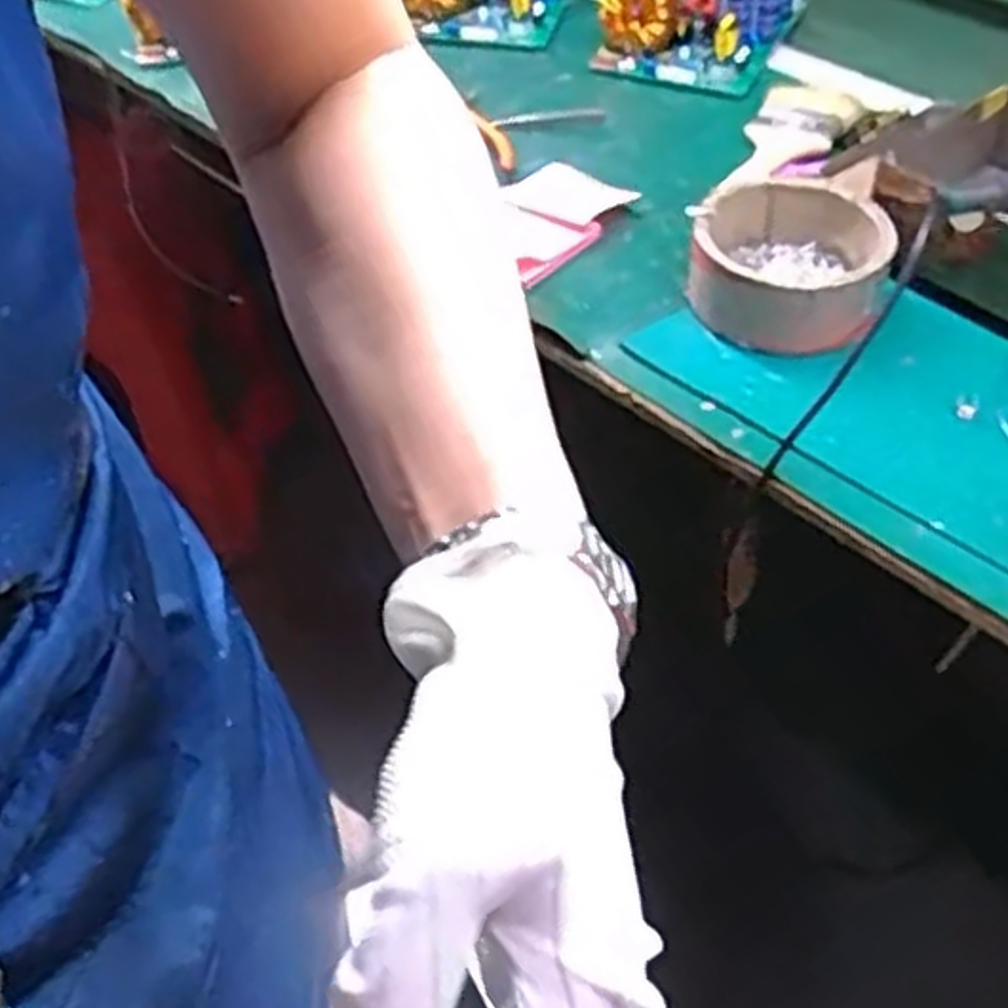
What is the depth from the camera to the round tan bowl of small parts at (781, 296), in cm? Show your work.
Edges: (690, 250), (899, 250)
True size across the line of sight ≈ 13.5 cm
Size in the image = 899 - 690 = 209 px
Focal length ≈ 1140 px
Distance = focal length * true size / size in the image = 1140 * 13.5 / 209 = 73.6 cm
